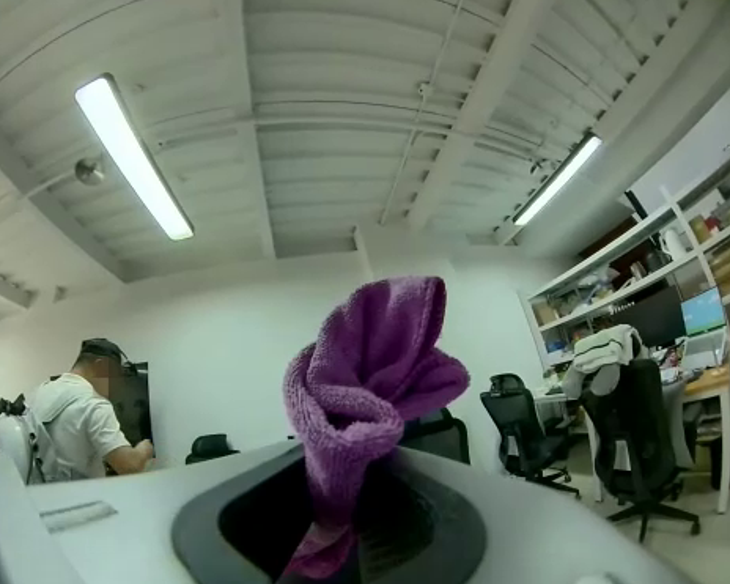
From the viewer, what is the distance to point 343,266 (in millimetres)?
2311

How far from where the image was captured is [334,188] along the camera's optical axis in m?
1.882

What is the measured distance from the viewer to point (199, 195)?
4.934ft

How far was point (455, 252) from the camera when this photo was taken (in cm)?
264.7

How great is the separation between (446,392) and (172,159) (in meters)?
1.901

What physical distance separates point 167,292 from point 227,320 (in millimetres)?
715

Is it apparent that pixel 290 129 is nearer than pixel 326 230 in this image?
Yes

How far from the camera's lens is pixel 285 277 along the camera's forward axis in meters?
2.130

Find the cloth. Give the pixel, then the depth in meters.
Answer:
[365,370], 0.092 meters

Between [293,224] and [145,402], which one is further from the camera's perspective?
[293,224]

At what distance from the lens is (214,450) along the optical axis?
4.248 feet

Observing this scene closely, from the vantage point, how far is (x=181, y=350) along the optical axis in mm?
1624

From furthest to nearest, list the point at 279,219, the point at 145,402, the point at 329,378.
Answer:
the point at 279,219 > the point at 145,402 > the point at 329,378

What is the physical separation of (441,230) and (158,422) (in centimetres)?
337.2

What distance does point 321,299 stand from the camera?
6.912ft

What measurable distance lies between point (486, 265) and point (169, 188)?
9.845 feet

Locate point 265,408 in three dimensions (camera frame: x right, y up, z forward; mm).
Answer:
(-769, -892, 1590)

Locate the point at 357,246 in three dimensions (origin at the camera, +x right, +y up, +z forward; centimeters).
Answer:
(-6.8, 46.1, 239.7)
